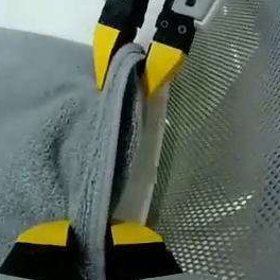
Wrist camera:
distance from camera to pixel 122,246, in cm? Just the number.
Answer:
8.4
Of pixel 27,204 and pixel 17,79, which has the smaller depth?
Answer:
pixel 27,204
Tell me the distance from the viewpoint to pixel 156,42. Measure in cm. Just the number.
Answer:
13.5
